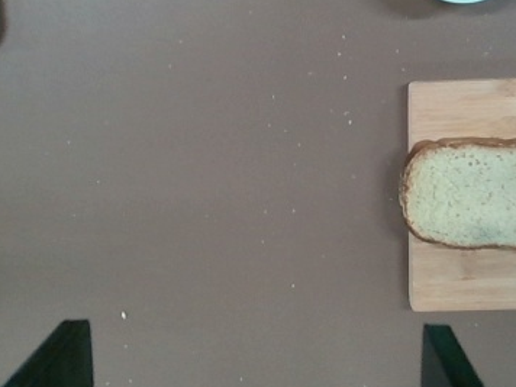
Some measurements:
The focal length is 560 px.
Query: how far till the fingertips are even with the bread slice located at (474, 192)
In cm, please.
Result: Roughly 37.2 cm.
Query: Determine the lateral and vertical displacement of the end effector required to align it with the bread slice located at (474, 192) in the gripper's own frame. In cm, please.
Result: Right by 18.3 cm, down by 4.1 cm.
